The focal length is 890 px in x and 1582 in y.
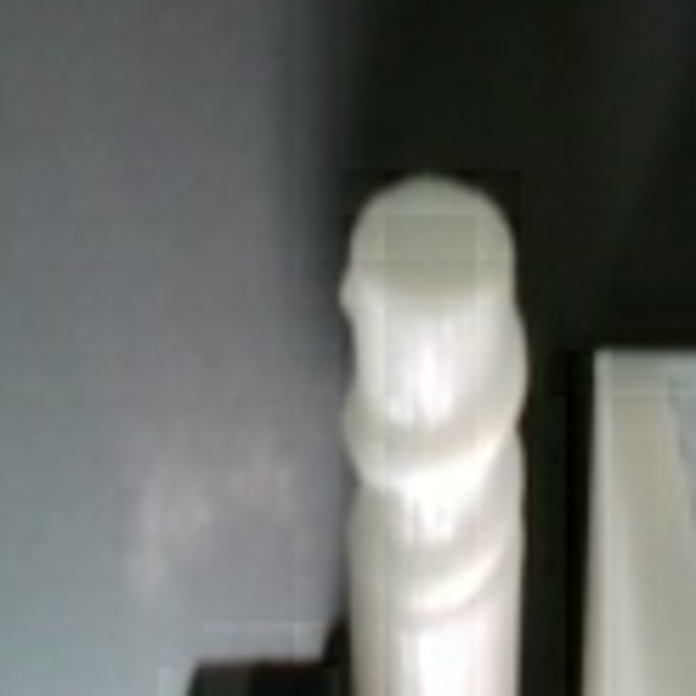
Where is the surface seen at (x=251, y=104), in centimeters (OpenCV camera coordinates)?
(-0.9, -1.3, 8.6)

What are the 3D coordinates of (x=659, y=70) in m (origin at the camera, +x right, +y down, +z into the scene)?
(0.029, -0.014, 0.080)

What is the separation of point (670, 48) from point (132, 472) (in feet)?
0.202

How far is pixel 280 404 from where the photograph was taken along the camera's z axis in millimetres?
96

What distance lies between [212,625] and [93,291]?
27mm

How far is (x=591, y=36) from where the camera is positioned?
0.262ft

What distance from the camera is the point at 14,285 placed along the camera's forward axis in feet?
0.313

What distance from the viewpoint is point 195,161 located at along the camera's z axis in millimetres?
89

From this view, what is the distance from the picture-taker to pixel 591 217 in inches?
3.36

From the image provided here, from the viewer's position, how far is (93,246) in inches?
3.65

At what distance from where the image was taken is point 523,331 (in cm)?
9.0

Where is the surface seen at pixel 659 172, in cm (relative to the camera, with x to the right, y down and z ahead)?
(3.0, -0.9, 8.3)

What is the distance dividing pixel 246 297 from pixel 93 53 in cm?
2.0

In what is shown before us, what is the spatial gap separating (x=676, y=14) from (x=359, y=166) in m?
0.031

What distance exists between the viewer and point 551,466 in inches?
3.73

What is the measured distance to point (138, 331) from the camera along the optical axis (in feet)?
0.313
